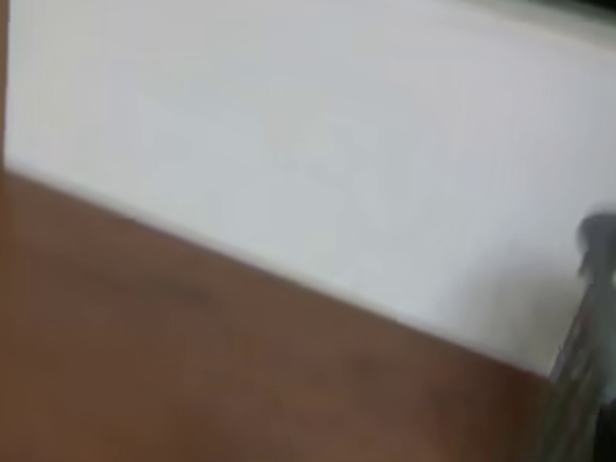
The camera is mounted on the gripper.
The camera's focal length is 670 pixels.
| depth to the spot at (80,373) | 61.6 centimetres |
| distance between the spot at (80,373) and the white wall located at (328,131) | 35.0 centimetres |
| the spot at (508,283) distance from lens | 75.0 centimetres |
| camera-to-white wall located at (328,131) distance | 71.7 centimetres |
